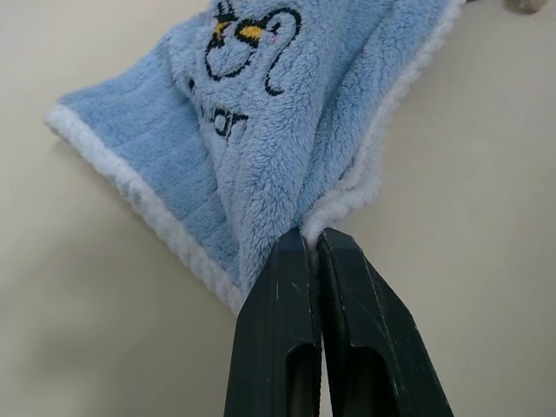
Q: Which is the far one, the cream hem at pixel column 348, row 203 or the spot at column 60, row 116? Use a full sentence.
A: Between the spot at column 60, row 116 and the cream hem at pixel column 348, row 203, the one that lies farther from the camera is the spot at column 60, row 116.
Q: Given the spot at column 91, row 188 and the spot at column 200, row 230, return the one closer to the camera. Use a full sentence.
A: In the comparison between the spot at column 91, row 188 and the spot at column 200, row 230, the closer to the camera is the spot at column 200, row 230.
Q: How far into the scene is the spot at column 156, row 78, counting from the camera? Use a full sentence.
A: The range from the camera to the spot at column 156, row 78 is 15 cm.
Q: From the camera's point of view, is the spot at column 244, row 314 more than 10 cm away? Reply YES or NO.
A: NO.
Q: Estimate how far from the lens the spot at column 338, row 157 is. Use a full sentence.
A: From the lens, the spot at column 338, row 157 is about 11 cm away.
Q: Estimate how far from the lens the spot at column 477, row 213 is. Use a full sentence.
A: From where the picture was taken, the spot at column 477, row 213 is about 12 cm away.
